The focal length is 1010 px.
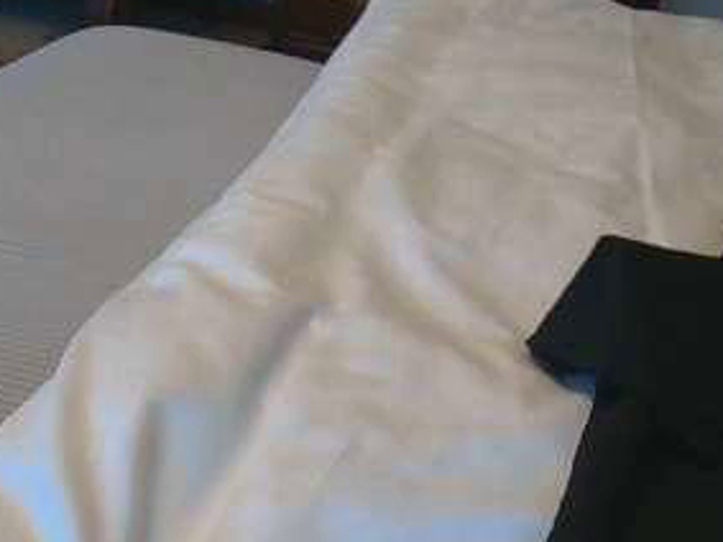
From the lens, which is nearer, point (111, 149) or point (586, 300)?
point (586, 300)

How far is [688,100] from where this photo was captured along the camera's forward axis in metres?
1.06

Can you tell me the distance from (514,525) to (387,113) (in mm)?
556

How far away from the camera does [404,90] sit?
0.98 meters

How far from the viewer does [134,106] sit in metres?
1.36

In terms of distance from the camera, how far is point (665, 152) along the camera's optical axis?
0.87 meters

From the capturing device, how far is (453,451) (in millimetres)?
439

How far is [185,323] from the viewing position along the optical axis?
50.1cm

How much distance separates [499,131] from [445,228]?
255mm

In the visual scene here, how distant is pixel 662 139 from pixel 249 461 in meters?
0.60

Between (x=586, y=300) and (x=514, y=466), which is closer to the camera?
(x=514, y=466)

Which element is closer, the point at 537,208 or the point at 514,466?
the point at 514,466

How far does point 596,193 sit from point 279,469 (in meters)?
0.41

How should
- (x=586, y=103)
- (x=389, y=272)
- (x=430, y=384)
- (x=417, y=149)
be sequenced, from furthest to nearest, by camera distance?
(x=586, y=103) → (x=417, y=149) → (x=389, y=272) → (x=430, y=384)

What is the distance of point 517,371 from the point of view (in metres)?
0.50

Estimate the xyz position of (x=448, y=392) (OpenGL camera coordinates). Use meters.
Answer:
(0.042, -0.058, -0.480)

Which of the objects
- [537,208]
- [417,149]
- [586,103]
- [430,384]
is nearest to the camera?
[430,384]

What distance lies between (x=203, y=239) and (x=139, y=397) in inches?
7.46

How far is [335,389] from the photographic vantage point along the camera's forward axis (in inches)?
18.73

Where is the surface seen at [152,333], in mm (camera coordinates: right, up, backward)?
(-98, -31, -490)

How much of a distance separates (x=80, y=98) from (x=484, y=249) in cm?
85.6

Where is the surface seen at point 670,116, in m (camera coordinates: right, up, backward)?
(0.300, 0.150, -0.976)

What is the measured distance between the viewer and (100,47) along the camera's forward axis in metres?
1.58
